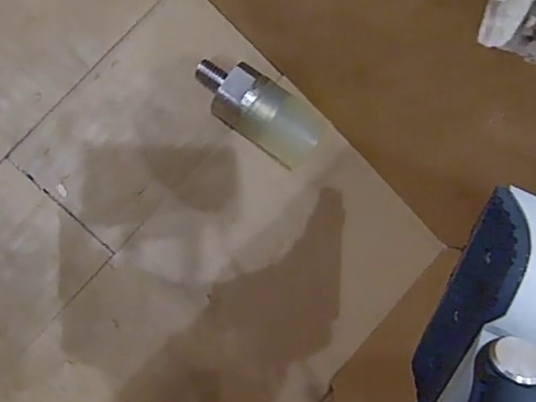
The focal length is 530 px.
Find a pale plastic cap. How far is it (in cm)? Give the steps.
Position in the image: (259, 114)
Edges: (251, 102), (314, 146)
Span in pixels = sqrt((314 - 251)^2 + (146 - 102)^2) = 77 px
True span: about 3.1 cm
Distance from the camera = focal length * true span / span in pixels = 530 * 3.1 / 77 = 21.3 cm
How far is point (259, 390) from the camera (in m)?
0.240
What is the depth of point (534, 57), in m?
0.113
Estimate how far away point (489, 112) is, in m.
0.144
